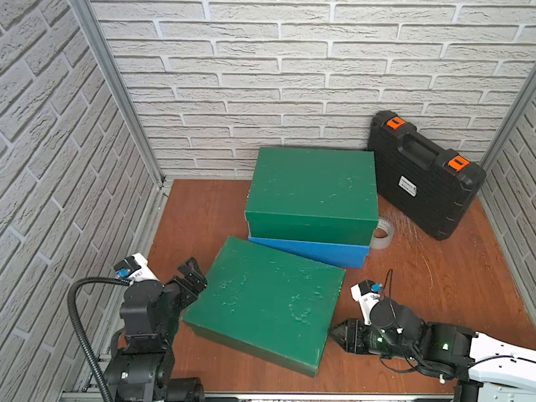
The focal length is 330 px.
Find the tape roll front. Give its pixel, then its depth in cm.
(382, 242), 104.7 cm
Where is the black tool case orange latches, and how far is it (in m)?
(416, 176), 0.992 m
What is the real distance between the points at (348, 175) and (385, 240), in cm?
25.9
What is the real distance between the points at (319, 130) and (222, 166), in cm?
39.0
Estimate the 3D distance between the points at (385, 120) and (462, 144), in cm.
35.1
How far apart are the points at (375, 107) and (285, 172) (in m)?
0.38
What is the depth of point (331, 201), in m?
0.86
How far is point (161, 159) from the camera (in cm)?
121.3
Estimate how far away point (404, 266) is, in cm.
101.5
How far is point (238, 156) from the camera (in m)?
1.20
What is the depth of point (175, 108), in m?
1.05
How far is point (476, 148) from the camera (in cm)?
116.7
